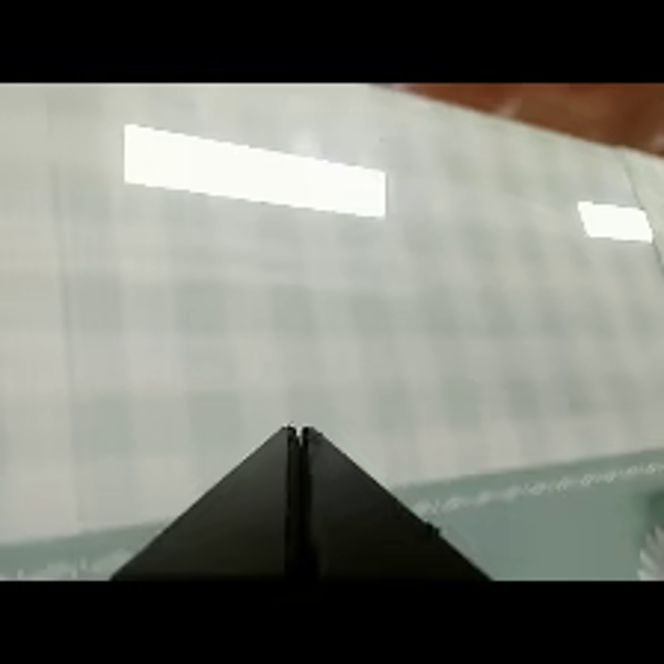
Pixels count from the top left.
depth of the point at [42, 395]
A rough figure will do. Approximately 42 centimeters
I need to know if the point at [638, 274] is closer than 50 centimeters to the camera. No
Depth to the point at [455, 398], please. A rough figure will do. Approximately 60 centimeters
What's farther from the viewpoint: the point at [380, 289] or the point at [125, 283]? The point at [380, 289]
